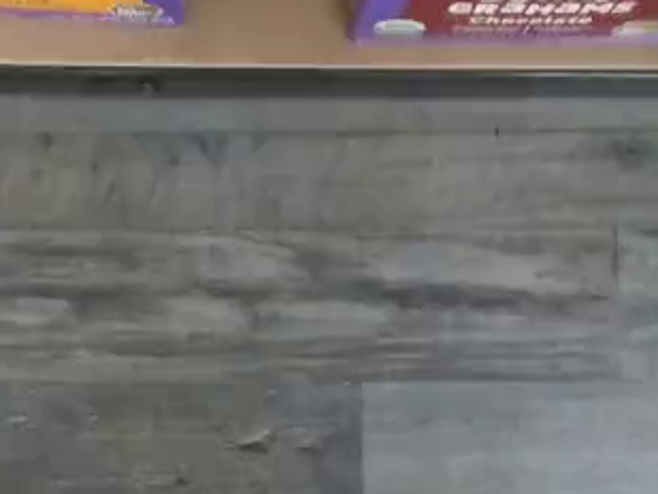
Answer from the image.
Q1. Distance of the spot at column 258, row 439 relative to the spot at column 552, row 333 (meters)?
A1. Approx. 0.152 meters.

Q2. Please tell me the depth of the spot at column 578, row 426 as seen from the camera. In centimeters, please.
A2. Approx. 63.1 centimeters.

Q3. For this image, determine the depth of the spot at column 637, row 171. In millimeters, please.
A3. Approx. 650 millimeters.

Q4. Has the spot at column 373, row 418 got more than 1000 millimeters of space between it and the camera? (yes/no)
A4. No.

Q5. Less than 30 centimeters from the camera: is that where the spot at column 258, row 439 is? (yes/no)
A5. No.

